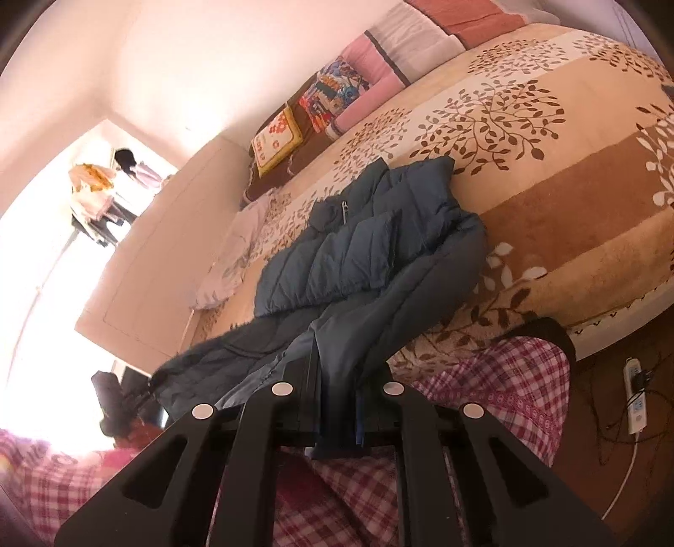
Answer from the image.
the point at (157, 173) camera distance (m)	1.77
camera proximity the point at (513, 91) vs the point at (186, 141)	point at (513, 91)
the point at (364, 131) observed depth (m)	0.89
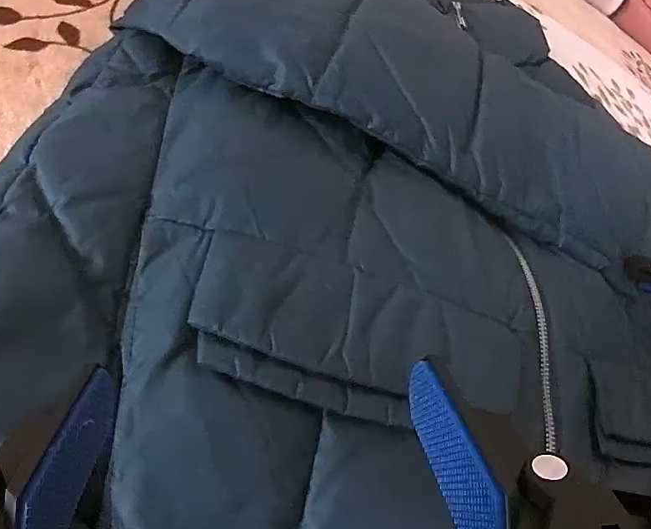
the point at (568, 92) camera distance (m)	0.47
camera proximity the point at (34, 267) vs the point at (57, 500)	point at (57, 500)
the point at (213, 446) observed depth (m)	0.16
